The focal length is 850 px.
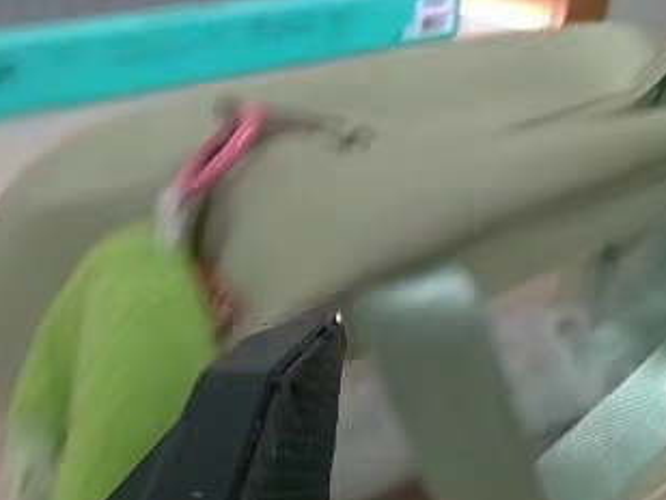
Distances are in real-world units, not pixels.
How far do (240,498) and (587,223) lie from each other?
0.433 feet

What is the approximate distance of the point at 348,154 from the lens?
16.4cm

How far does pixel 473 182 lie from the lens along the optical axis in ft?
0.517

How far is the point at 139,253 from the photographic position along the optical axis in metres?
0.143

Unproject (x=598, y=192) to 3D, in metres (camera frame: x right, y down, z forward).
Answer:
(0.057, -0.012, 0.176)

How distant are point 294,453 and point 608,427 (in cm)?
17.4

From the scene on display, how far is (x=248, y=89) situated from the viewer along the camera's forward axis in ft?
0.598

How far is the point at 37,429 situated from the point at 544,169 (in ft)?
0.337

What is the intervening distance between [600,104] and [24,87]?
40.8 centimetres

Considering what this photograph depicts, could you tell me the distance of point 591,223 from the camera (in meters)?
0.180

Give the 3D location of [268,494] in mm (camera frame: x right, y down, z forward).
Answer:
(-5, 20, 71)

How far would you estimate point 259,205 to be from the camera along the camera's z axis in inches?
6.14

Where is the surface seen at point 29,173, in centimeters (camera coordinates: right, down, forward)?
(-5.8, -1.5, 17.9)

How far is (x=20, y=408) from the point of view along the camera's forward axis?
0.495 ft

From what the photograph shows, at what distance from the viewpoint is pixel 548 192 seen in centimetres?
16.4

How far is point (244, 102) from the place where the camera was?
17.5 centimetres
